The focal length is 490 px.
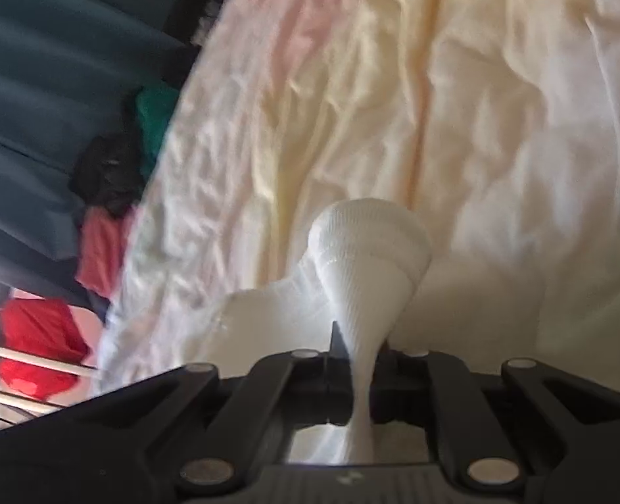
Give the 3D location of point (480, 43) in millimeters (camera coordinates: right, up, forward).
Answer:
(82, 101, 213)

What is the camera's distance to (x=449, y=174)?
8.40 inches

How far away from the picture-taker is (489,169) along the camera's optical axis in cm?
19.4

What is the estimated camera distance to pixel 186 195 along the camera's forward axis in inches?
20.08

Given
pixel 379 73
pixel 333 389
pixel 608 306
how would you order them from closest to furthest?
pixel 333 389, pixel 608 306, pixel 379 73

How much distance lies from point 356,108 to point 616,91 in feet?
0.573

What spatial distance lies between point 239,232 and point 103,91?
1335mm

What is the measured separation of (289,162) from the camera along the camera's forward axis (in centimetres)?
33.8

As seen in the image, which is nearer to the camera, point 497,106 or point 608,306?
point 608,306

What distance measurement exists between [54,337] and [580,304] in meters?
1.404

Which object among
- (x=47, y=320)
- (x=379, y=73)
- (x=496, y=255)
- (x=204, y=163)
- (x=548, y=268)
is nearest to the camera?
(x=548, y=268)

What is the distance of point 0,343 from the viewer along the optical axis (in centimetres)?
120.4

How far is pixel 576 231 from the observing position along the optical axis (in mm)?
149

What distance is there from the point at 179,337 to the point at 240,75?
0.265 metres

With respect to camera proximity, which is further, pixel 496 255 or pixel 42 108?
pixel 42 108

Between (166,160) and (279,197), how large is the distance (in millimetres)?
338

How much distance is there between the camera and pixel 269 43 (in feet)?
1.355

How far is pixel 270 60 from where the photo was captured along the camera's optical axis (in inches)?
15.50

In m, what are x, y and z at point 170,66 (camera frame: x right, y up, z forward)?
(-0.359, 0.458, 1.138)

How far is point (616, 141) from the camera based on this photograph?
137 mm

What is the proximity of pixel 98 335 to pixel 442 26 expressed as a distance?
1.458m

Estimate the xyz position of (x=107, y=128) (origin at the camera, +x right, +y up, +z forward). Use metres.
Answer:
(-0.676, 0.393, 1.487)

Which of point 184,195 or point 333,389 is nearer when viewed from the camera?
point 333,389
